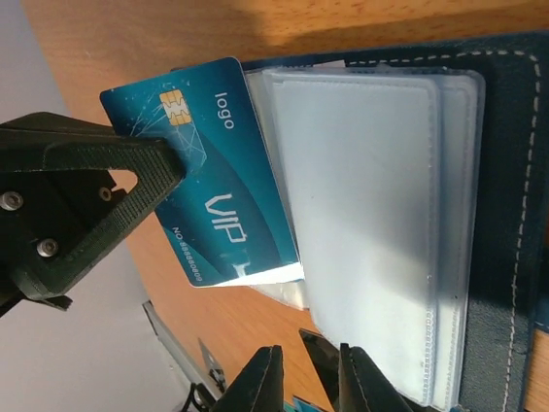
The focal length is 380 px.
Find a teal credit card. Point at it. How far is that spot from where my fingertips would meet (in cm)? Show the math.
Where the fingertips would meet: pixel (310, 365), depth: about 9.5 cm
Teal credit card: pixel (223, 221), depth: about 14.3 cm
Forward = object depth - fingertip depth = 14.3 - 9.5 = 4.8 cm
Right of the fingertips: about -3.2 cm
Down from the fingertips: about -3.7 cm
Distance = sqrt(forward^2 + right^2 + down^2) = sqrt(4.8^2 + (-3.2)^2 + (-3.7)^2) = 6.9 cm
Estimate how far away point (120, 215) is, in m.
0.141
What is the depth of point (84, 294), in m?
0.610
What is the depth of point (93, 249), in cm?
14.6
